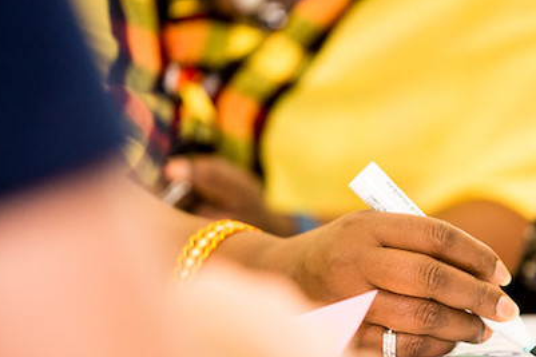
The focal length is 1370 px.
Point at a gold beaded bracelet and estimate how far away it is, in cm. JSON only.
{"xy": [205, 246], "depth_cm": 72.2}
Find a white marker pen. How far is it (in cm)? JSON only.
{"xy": [403, 205], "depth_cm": 70.4}
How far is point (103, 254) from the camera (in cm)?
42.3
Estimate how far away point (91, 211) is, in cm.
42.1
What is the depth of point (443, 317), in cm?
68.6
